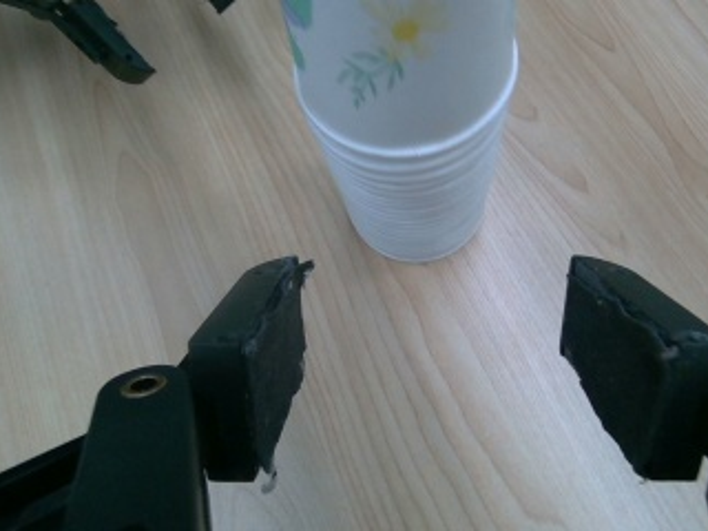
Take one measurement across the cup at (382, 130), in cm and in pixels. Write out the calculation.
Real size ≈ 6.4 cm
Endpoints: (313, 130), (501, 130)
Size in pixels = 501 − 313 = 188 px
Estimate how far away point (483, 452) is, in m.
0.22
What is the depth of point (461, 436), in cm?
22.4
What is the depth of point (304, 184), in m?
0.27
